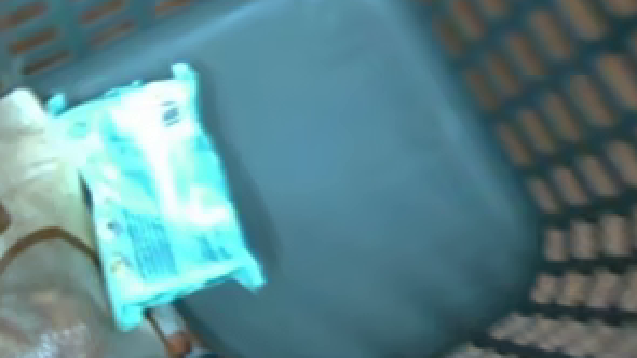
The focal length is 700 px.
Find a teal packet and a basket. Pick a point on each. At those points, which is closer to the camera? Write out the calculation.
Teal packet: pixel (171, 240), depth ≈ 34.3 cm
Basket: pixel (575, 29), depth ≈ 30.4 cm
Comparison: 30.4 < 34.3
Closer: basket
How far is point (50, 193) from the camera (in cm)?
33.9
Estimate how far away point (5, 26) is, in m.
0.309
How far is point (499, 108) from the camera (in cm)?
37.9
